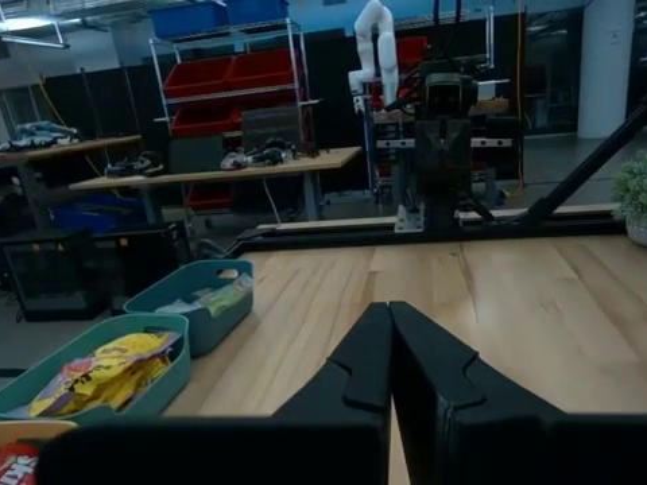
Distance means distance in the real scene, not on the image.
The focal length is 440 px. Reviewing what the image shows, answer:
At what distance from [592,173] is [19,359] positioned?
8.761 ft

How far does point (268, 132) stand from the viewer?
3.164 metres

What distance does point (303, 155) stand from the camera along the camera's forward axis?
284.8cm

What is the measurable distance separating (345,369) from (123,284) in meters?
2.753

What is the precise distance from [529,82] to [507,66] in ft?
2.132

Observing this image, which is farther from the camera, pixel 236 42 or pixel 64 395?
pixel 236 42

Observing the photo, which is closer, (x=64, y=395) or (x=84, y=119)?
(x=64, y=395)

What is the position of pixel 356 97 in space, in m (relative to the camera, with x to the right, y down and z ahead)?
(0.200, -0.864, 2.606)

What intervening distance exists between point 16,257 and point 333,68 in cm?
255.1

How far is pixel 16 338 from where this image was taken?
253.0 cm

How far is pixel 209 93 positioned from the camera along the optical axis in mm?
3520

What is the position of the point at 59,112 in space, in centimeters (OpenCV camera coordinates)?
(-248.7, -123.0, 423.4)

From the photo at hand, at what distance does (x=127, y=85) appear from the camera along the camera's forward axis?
394.4 cm

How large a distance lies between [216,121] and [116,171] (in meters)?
0.847

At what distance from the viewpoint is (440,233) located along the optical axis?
730 millimetres

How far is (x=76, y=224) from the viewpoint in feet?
9.982

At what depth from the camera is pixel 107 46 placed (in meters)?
4.497

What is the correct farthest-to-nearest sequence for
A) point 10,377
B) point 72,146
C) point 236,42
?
point 236,42, point 72,146, point 10,377

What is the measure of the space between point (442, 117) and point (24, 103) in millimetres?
5345

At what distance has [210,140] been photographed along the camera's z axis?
272.4 cm

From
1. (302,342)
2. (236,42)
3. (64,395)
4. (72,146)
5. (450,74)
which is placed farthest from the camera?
(236,42)

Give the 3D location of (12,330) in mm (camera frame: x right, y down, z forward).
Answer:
(-1829, 522, 2638)
